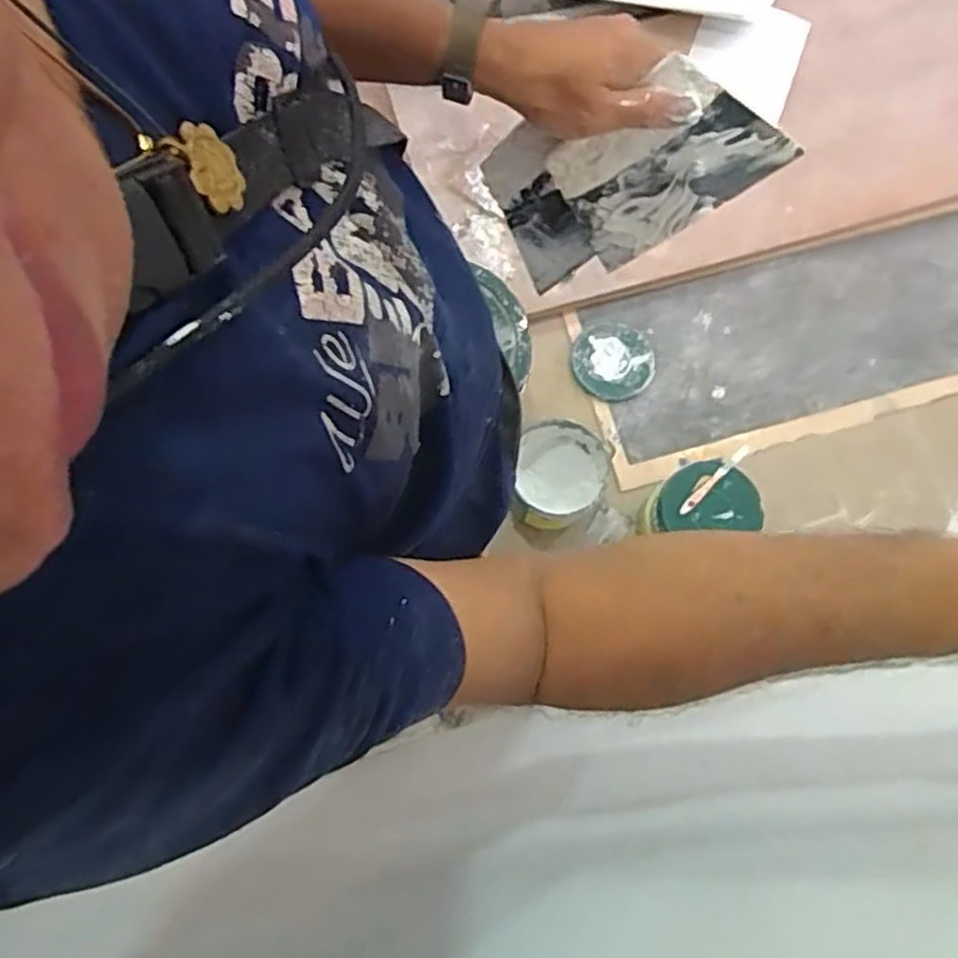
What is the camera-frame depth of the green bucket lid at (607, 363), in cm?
150.2
